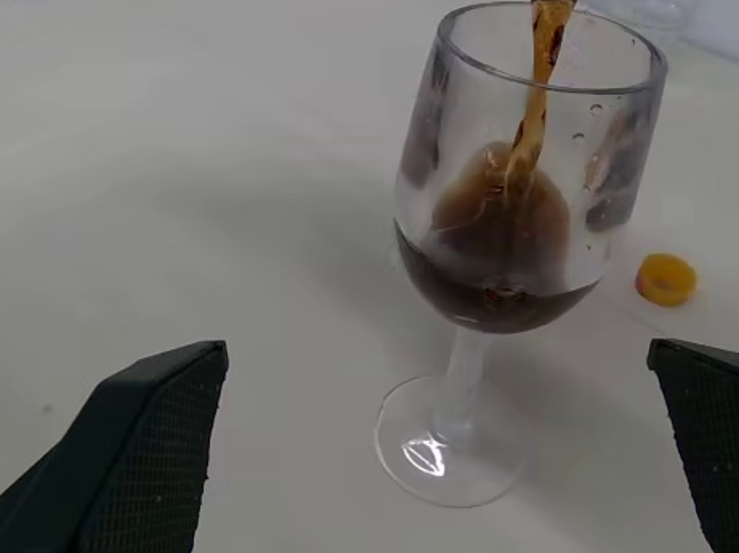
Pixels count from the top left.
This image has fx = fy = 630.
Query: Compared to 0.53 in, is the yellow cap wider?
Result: yes
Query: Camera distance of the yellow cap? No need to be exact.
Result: 14 in
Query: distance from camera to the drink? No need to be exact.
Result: 6 in
